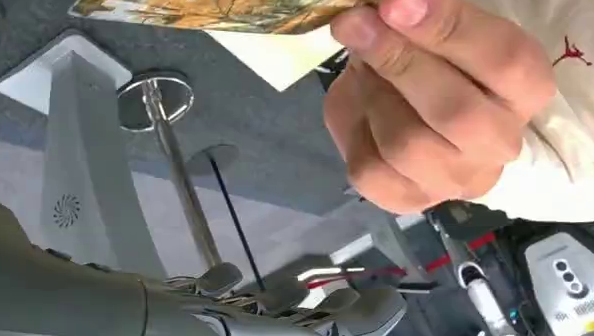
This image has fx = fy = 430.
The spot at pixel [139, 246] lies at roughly 4 ft from the camera.
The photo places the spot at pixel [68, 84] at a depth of 4 ft.
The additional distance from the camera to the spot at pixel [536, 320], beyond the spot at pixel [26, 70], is 1 ft.
